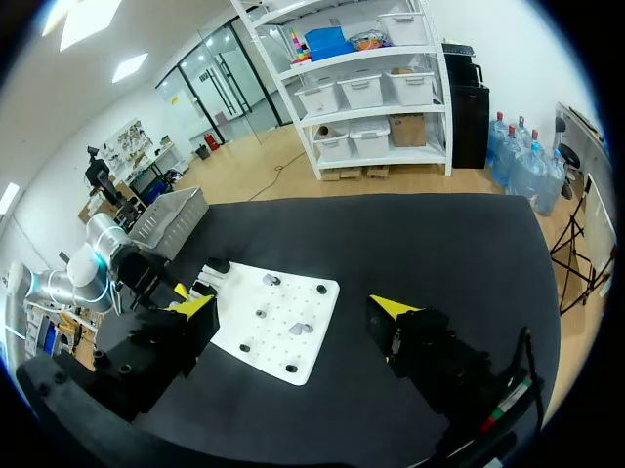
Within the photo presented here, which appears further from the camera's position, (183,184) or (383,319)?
(183,184)

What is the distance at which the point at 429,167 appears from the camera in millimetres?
1443

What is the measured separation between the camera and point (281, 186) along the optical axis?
2028 mm

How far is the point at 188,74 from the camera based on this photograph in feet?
9.527

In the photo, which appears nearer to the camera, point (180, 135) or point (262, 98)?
point (262, 98)

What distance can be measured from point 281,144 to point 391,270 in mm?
2869

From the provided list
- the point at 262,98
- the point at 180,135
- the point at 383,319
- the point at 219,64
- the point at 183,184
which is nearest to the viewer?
the point at 383,319

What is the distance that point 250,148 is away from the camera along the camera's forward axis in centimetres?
321.6

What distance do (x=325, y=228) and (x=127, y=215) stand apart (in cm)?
250.4

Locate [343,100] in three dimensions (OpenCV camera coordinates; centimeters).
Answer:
(33.9, -99.3, 137.3)

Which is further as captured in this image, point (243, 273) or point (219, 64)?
point (219, 64)

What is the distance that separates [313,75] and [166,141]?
376.0 cm

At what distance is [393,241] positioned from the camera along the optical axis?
305 mm

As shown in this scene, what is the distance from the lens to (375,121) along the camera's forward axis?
1.407 meters

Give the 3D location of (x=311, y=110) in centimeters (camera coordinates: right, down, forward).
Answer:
(8.4, -88.7, 138.5)

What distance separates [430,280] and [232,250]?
38.2cm

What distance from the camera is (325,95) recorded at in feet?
4.060

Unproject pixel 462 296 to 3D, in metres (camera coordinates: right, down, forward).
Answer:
(0.216, 0.092, 0.200)

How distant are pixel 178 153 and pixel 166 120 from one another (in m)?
0.882

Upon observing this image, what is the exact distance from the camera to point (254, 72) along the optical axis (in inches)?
107.10

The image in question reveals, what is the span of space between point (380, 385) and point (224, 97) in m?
4.475

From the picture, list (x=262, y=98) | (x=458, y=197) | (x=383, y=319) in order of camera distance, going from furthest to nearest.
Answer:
(x=262, y=98) → (x=458, y=197) → (x=383, y=319)

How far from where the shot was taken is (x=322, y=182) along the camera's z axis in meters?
1.816
